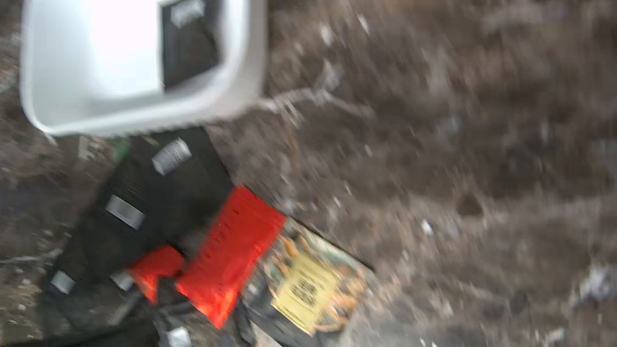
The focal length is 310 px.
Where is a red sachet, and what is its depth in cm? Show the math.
Location: (247, 228)
Opposite edges: (197, 308), (262, 201)
Size in the image = √((262 - 197)² + (308 - 201)²) = 125 px
Physical size ≈ 10.6 cm
Distance from the camera = focal length · physical size / size in the image = 310 · 10.6 / 125 = 26.3 cm
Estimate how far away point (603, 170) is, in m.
0.190
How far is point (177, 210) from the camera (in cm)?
28.8
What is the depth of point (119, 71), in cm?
34.2
